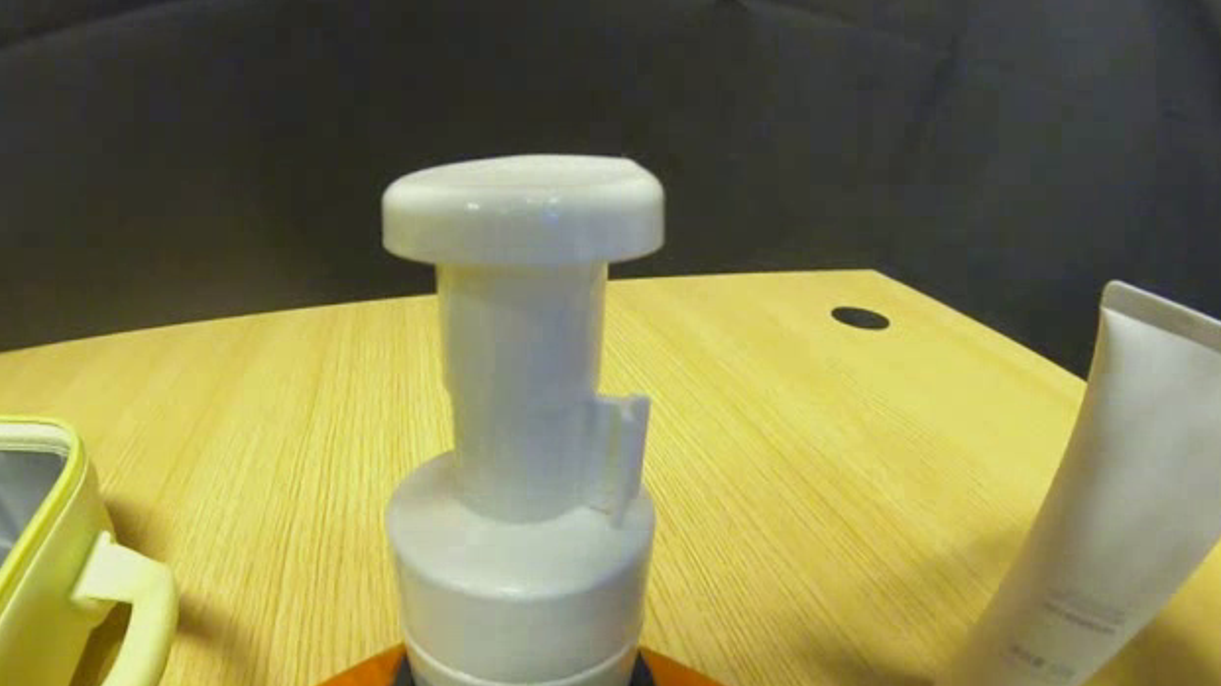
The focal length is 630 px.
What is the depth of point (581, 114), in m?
0.469
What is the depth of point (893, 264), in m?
0.629
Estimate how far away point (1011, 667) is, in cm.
12.1
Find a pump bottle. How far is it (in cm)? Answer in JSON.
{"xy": [520, 547], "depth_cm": 9.6}
